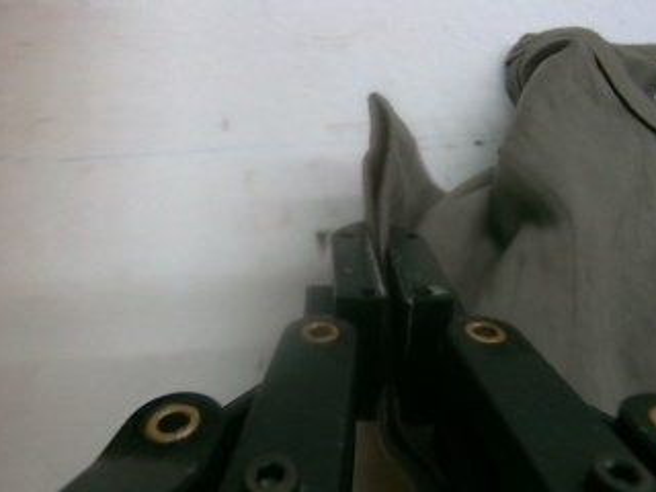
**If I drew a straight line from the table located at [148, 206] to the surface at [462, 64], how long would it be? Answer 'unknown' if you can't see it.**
14.7 cm

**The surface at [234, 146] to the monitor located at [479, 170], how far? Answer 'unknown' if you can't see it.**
unknown

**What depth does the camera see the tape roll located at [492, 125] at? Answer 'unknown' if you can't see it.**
unknown

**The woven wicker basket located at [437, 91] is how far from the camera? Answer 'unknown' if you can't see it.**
unknown

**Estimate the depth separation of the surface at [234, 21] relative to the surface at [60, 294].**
7.4 cm

